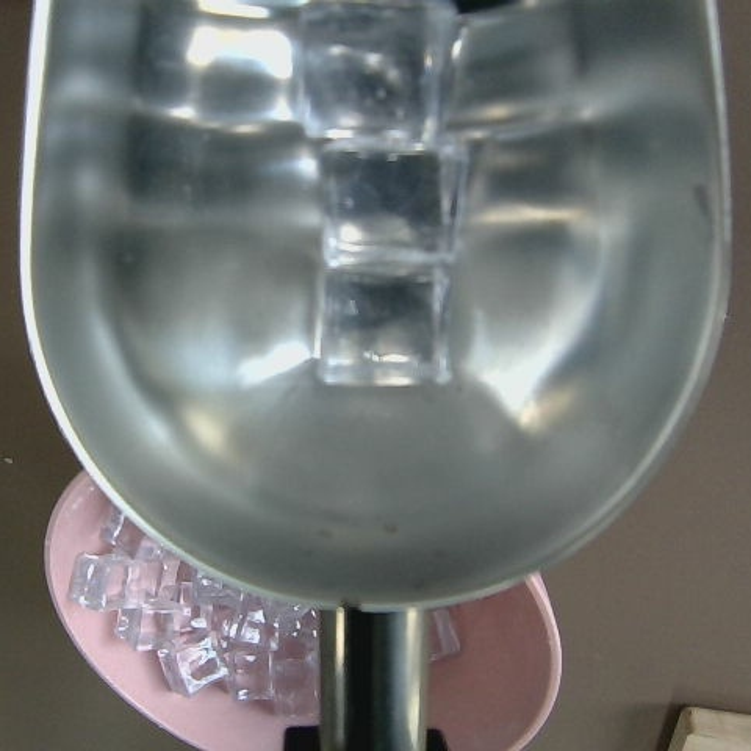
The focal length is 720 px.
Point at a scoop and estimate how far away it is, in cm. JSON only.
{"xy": [395, 445], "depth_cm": 10.5}
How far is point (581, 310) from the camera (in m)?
0.11
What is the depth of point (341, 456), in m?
0.10
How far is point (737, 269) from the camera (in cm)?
26.0
